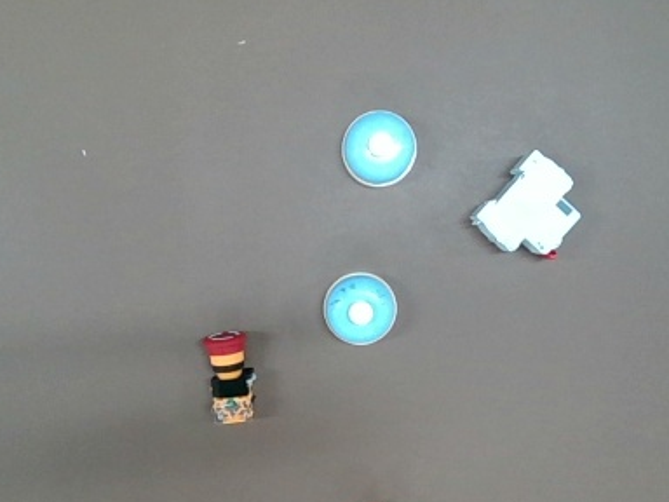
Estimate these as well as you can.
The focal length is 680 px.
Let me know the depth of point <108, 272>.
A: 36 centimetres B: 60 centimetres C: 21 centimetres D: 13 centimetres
B
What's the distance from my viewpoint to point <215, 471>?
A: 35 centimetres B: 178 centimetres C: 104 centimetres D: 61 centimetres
D
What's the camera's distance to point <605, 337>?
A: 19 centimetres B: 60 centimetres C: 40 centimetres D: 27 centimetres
B
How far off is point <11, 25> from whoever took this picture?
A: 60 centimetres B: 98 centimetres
A
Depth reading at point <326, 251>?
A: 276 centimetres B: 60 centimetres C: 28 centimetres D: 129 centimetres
B
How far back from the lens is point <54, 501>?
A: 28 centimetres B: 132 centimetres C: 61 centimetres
C
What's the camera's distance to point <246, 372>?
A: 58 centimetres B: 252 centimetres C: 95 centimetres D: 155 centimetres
A
